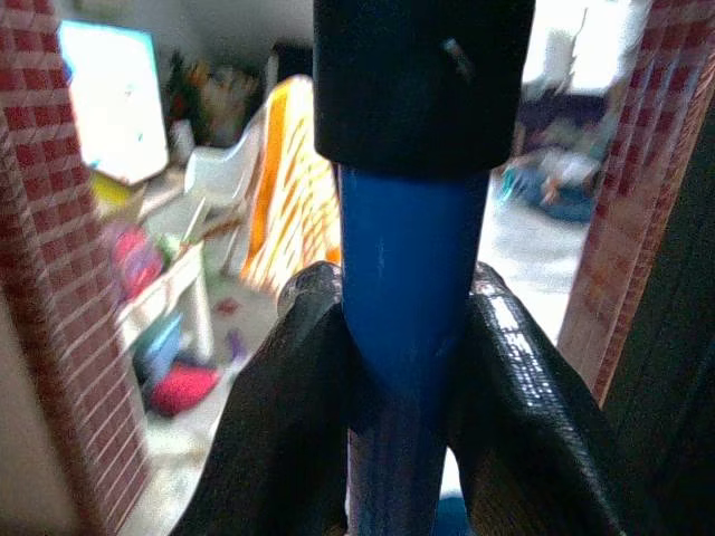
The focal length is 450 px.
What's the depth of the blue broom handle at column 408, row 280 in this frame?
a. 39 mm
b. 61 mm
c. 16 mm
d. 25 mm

b

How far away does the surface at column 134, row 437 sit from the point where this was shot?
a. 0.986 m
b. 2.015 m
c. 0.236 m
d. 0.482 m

a

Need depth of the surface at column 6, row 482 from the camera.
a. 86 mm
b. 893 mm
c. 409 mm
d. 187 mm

b

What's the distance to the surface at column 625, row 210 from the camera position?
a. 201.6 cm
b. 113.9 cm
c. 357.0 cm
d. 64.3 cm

d

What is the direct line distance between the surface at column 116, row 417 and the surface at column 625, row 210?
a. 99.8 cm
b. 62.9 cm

a

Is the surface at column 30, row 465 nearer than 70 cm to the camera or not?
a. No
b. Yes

a

